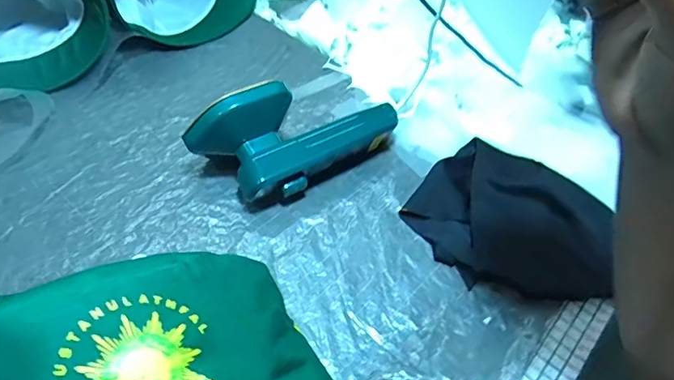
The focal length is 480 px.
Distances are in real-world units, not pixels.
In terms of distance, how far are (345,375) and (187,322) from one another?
0.184m

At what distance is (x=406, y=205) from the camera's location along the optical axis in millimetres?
420

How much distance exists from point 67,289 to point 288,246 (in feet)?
0.780

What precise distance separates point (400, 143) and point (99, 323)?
0.365 meters

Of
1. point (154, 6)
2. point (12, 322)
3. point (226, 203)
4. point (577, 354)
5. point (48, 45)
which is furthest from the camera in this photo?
point (154, 6)

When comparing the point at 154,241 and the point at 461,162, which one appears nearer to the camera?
the point at 154,241

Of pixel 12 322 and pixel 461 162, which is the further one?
pixel 461 162

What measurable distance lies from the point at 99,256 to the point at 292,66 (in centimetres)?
30.1

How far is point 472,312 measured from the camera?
0.364 meters

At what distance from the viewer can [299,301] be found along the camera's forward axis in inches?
14.18

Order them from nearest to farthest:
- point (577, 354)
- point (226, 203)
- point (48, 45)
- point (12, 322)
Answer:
1. point (12, 322)
2. point (577, 354)
3. point (226, 203)
4. point (48, 45)

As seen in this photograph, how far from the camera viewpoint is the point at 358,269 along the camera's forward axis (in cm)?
38.3

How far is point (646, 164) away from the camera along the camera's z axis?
240mm

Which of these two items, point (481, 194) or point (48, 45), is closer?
point (481, 194)

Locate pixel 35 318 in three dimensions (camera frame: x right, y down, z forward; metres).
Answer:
(-0.094, 0.040, 0.149)

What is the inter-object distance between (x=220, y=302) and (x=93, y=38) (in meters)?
0.448

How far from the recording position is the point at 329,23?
1.999 ft

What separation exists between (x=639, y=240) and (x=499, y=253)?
12.5 centimetres

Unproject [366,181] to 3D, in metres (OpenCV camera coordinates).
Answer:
(0.028, -0.007, 0.446)

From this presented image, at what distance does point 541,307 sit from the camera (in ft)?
1.212

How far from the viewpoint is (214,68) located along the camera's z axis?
1.780 ft

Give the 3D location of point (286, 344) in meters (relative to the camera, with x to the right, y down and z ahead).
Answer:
(-0.021, 0.064, 0.199)

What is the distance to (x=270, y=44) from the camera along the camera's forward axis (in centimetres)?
58.2
